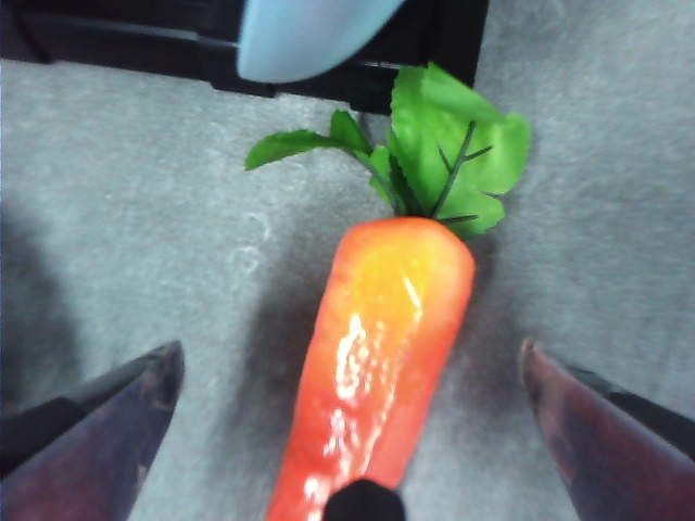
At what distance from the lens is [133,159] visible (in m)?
0.18

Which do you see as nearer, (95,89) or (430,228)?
(430,228)

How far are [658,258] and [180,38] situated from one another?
0.568ft

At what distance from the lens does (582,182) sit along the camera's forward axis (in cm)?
16.3

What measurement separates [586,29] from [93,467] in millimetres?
199

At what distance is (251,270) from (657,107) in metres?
0.15

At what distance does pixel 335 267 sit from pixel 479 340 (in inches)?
2.12

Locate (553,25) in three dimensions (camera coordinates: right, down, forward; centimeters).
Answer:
(7.2, -8.5, 17.9)

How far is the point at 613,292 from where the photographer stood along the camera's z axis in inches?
6.03

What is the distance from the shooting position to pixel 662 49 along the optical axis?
0.17 metres

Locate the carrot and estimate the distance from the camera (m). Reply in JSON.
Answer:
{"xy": [380, 347], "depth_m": 0.121}

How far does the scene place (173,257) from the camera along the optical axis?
0.17 meters

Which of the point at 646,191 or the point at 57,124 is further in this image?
the point at 57,124

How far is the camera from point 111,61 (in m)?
0.19

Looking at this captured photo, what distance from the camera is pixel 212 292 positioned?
16.6cm

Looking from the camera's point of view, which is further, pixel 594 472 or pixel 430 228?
pixel 430 228

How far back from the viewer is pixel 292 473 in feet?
0.40

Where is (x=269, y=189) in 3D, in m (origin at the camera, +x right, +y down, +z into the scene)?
(-0.031, -0.025, 0.174)
